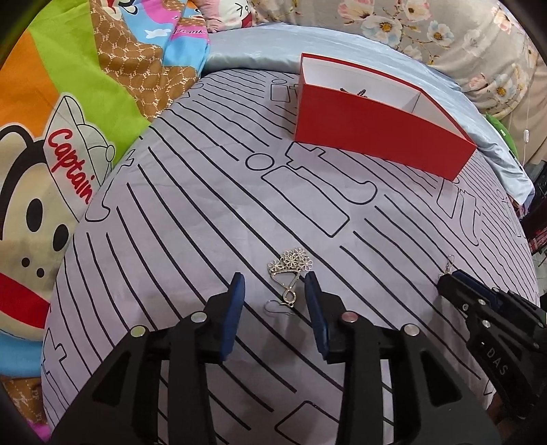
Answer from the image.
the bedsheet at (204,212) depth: 0.152 meters
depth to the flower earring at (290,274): 0.133 meters
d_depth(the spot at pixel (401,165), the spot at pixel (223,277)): 0.077 meters
